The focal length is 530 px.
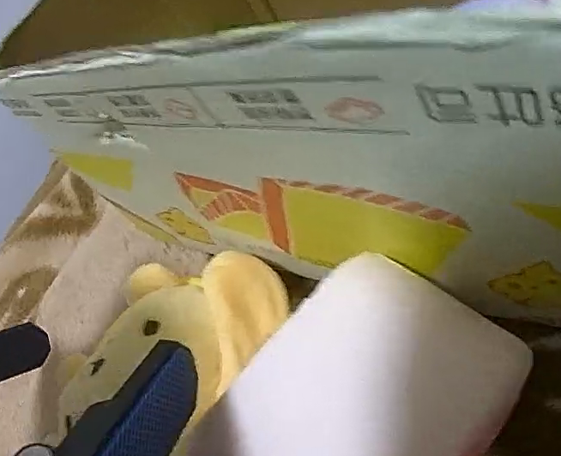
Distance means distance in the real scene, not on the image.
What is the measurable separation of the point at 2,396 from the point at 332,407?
240mm

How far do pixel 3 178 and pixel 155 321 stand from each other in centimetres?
105.1

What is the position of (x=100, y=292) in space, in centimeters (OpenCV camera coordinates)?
(-9.1, 3.2, 25.4)

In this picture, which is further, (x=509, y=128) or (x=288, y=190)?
(x=288, y=190)

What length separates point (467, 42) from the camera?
0.06 metres

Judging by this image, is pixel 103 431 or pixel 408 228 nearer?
pixel 103 431

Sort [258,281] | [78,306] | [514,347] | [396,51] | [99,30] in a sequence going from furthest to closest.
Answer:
[78,306] > [99,30] > [258,281] > [514,347] > [396,51]

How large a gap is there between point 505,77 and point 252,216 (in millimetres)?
98

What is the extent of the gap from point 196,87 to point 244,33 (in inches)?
0.85

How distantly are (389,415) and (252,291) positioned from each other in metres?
0.07

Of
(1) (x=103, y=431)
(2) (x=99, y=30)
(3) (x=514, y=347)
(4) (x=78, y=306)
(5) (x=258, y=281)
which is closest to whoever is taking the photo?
(1) (x=103, y=431)

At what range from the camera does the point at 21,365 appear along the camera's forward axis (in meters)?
0.19

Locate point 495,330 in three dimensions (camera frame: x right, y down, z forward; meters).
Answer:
(0.047, 0.024, 0.110)

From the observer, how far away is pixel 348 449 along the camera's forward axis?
10.2 cm

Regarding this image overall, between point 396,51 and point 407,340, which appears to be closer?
point 396,51

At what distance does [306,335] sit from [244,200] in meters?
0.04

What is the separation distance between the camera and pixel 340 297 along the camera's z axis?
4.81 inches

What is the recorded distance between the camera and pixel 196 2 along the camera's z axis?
240 millimetres

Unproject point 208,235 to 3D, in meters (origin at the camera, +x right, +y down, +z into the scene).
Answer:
(-0.026, 0.003, 0.190)

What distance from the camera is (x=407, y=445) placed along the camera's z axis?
0.324 feet

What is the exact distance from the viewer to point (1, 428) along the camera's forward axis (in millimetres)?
251

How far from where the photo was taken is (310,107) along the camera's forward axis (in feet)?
0.28

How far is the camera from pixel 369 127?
3.30 inches
